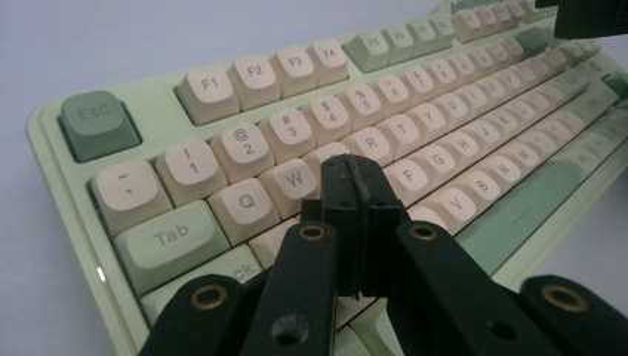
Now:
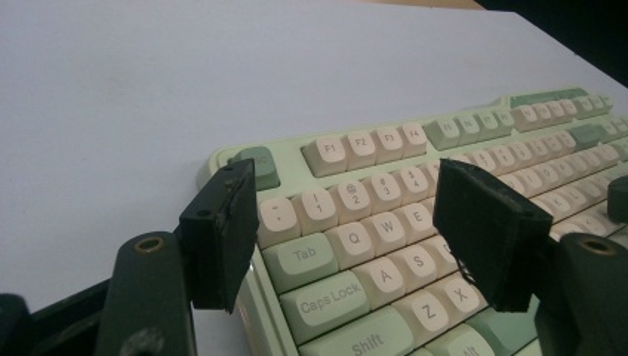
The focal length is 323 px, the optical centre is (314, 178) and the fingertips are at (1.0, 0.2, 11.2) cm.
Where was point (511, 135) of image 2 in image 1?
[452, 47]
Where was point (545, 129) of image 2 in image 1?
[490, 37]
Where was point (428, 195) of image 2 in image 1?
[351, 130]
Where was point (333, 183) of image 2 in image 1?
[220, 130]
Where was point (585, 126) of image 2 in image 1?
[533, 30]
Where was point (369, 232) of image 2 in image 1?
[268, 189]
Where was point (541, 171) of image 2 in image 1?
[486, 85]
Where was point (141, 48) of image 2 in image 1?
out of view
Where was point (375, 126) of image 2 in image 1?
[277, 48]
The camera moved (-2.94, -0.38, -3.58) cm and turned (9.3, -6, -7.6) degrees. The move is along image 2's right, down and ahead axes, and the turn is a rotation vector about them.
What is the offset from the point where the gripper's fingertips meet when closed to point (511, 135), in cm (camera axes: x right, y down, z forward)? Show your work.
Match in image 1: (452, 47)
Lens distortion: small
Without the rotation = (452, 47) rotated by (-9.3, 6, 7.6) degrees = (499, 121)
Disparity in y = 121 - 135 = -14 px
Pixels from centre = 121 - 178 = -57 px
Depth = (focal length · move down - pixels from centre · move ahead) / disparity = (323 · (-0.38) - (-57) · (-3.58)) / (-14) = (-122.74 - 204.06) / (-14) = -326.8 / (-14) = 23.3 cm
Right of the camera ≈ 14.4 cm
Down from the camera ≈ -3.1 cm
From the fingertips = (right, down, depth) - fingertips = (14.4, -3.1, 23.3) - (1.0, 0.2, 11.2) = (13.4, -3.3, 12.1) cm
Would the fingertips close on that exact spot? no
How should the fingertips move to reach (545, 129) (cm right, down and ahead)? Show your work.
Match in image 1: (490, 37)
Lens distortion: small
Without the rotation = (490, 37) rotated by (-9.3, 6, 7.6) degrees = (540, 115)
Disparity in y = 115 - 129 = -14 px
Pixels from centre = 115 - 178 = -63 px
Depth = (focal length · move down - pixels from centre · move ahead) / disparity = (323 · (-0.38) - (-63) · (-3.58)) / (-14) = (-122.74 - 225.54) / (-14) = -348.28 / (-14) = 24.9 cm
Right of the camera ≈ 18.1 cm
Down from the camera ≈ -3.8 cm
From the fingertips = (right, down, depth) - fingertips = (18.1, -3.8, 24.9) - (1.0, 0.2, 11.2) = (17.1, -4.0, 13.7) cm
Would the fingertips close on that exact spot? no
